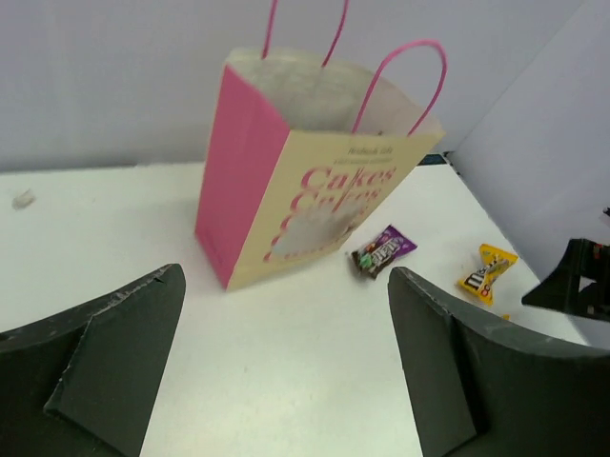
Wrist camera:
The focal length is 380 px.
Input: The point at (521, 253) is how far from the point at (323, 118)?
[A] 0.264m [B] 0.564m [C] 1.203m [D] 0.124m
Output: B
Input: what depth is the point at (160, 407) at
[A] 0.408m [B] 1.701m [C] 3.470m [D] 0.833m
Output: A
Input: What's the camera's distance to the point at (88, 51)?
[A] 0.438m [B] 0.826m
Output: A
